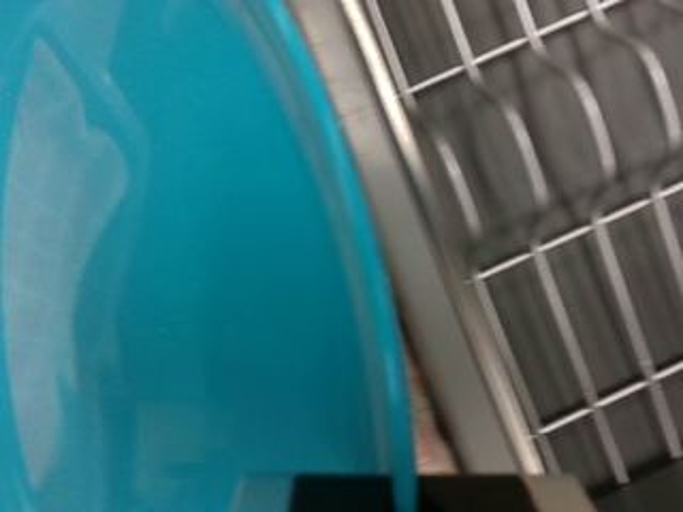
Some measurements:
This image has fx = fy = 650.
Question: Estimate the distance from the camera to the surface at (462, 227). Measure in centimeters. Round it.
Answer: 32

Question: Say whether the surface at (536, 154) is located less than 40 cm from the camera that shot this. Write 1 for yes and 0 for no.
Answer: 1

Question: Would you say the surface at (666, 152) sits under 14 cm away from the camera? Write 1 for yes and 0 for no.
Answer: 0

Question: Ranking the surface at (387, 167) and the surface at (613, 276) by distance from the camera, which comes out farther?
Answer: surface at (613, 276)

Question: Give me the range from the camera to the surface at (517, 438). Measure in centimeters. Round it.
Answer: 24

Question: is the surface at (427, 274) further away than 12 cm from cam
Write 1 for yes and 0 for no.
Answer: 1

